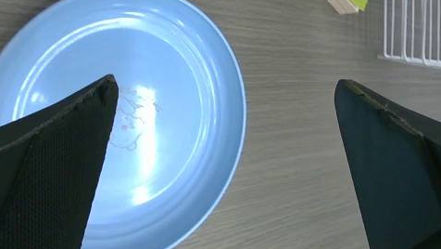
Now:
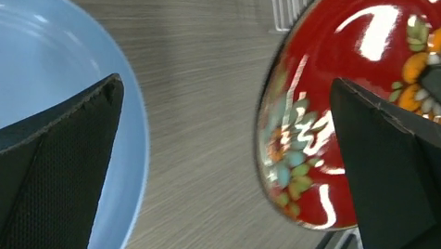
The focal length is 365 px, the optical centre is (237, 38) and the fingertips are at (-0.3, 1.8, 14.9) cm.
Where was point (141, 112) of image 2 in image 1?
[243, 109]
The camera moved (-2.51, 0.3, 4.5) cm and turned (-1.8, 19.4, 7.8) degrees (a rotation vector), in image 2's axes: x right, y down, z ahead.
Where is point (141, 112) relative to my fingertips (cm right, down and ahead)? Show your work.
Same point in image 1: (243, 109)
Lens distortion: small, but the shift is too small to rely on once the turn is undone
Depth ≈ 26.1 cm
Right of the camera = (x - centre x) · depth / focal length = (141 - 237) · 26.1 / 365 = -6.9 cm
Down from the camera = (y - centre y) · depth / focal length = (112 - 38) · 26.1 / 365 = 5.3 cm
Offset = (right, down, depth) - fingertips = (-6.9, 5.3, 26.1) - (-0.3, 1.8, 14.9) = (-6.6, 3.5, 11.2) cm
Between the fingers? no
